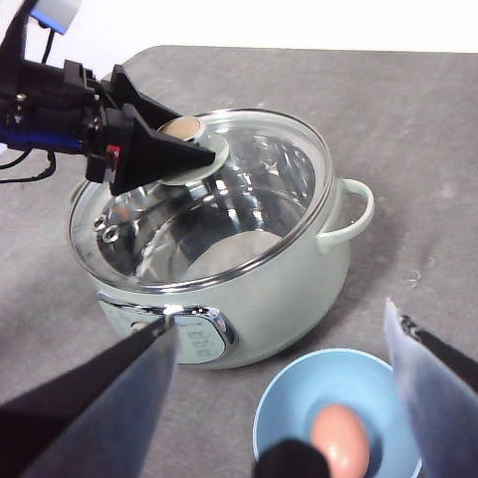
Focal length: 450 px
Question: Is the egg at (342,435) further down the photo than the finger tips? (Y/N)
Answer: Y.

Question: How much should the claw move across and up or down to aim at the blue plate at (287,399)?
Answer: It needs 0.1 in to the right and 6.8 in down.

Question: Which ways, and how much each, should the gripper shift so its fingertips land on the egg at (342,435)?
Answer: It's 1.6 in to the right, 7.0 in down and 5.3 in forward.

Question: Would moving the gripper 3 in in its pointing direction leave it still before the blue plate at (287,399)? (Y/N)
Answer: Y

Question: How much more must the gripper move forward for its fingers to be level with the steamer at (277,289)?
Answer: 7.7 in along the approach axis.

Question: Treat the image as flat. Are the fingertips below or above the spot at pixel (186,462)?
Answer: The fingertips appear above the spot at pixel (186,462) in the image.

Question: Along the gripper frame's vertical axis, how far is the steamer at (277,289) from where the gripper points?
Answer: The up/down offset of the steamer at (277,289) from the tool axis, in the gripper frame, is 3.6 in down.

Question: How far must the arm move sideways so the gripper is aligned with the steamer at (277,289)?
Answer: That's 0.2 in to the left.

